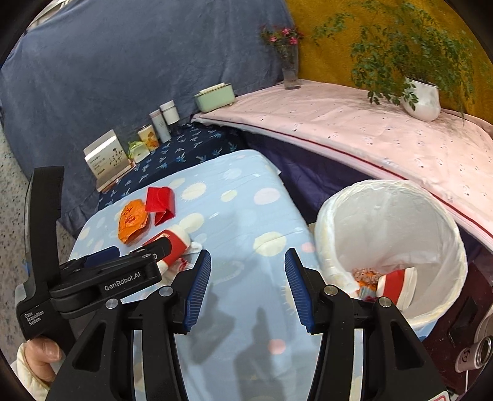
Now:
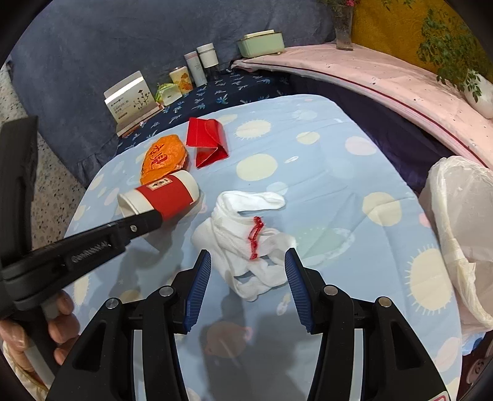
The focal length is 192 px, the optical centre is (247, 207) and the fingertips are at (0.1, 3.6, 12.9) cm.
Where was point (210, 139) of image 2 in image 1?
[160, 205]
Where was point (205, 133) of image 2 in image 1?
[157, 201]
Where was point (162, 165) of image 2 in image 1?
[132, 224]
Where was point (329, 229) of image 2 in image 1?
[227, 262]
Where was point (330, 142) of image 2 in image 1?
[243, 197]
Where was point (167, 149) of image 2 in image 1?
[134, 211]
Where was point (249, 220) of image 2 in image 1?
[178, 260]
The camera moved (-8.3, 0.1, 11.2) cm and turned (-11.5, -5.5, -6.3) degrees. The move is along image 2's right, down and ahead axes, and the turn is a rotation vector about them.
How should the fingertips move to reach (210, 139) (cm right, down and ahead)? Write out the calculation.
Match in image 1: (160, 205)
Lens distortion: too large to triangulate
Estimated depth ≈ 26.4 cm
Right of the camera ≈ -5.4 cm
Down from the camera ≈ -10.0 cm
Offset = (right, down, depth) − fingertips = (-5.4, -10.0, 26.4) − (0.1, 3.6, 12.9) = (-5.5, -13.6, 13.5) cm
Is that point where the fingertips would close? no
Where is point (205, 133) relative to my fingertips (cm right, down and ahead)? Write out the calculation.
Match in image 1: (157, 201)
Lens distortion: too large to triangulate
Estimated depth ≈ 27.0 cm
Right of the camera ≈ -6.3 cm
Down from the camera ≈ -11.2 cm
Offset = (right, down, depth) − fingertips = (-6.3, -11.2, 27.0) − (0.1, 3.6, 12.9) = (-6.4, -14.8, 14.1) cm
Is that point where the fingertips would close? no
